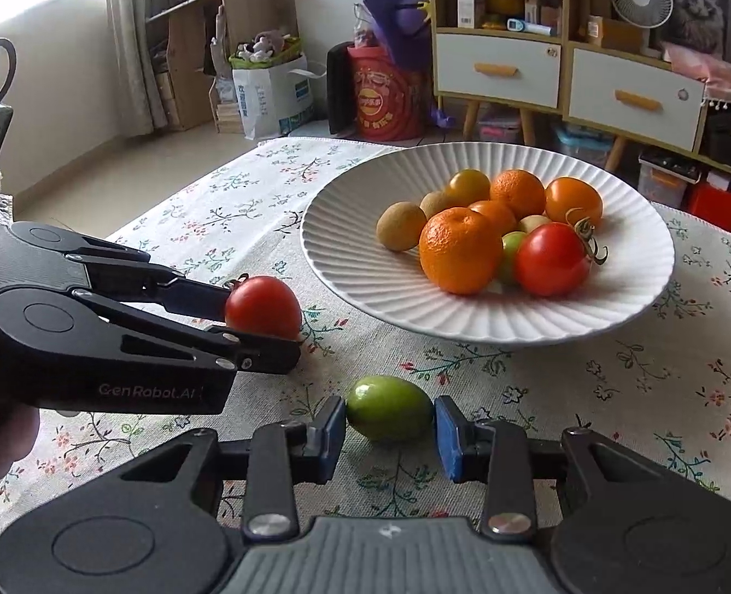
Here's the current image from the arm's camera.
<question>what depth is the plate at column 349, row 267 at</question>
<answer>199 mm.</answer>
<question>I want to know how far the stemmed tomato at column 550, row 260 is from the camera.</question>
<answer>167 mm.</answer>
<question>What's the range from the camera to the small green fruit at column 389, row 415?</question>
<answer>132 mm.</answer>
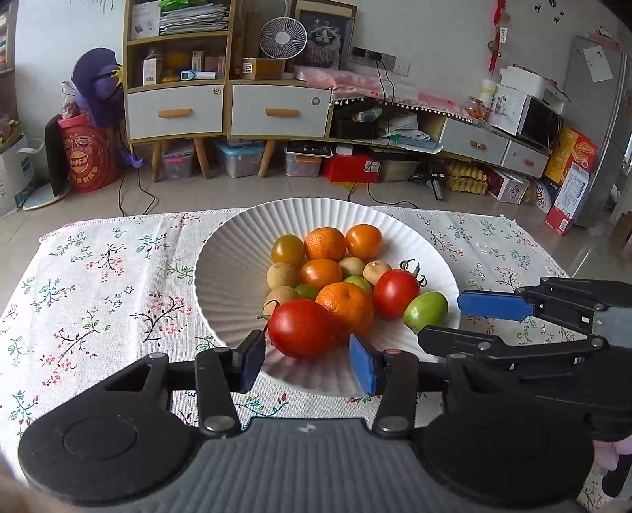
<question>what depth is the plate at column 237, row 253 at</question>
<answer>243 mm.</answer>
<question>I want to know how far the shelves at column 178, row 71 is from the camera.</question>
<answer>833 mm.</answer>
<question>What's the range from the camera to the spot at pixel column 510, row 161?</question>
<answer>1266 mm.</answer>
